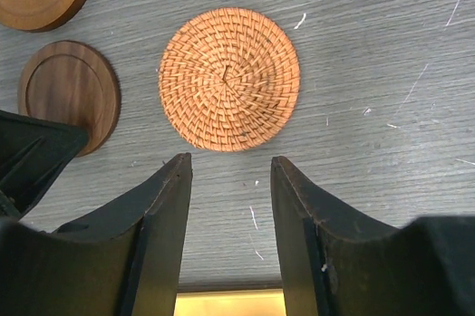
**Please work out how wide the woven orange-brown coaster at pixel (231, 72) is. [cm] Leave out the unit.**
9.8

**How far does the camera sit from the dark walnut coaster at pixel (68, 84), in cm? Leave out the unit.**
27.0

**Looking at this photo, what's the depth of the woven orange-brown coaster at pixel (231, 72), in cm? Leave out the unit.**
24.0

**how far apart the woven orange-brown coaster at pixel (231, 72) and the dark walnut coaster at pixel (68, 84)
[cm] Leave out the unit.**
12.8

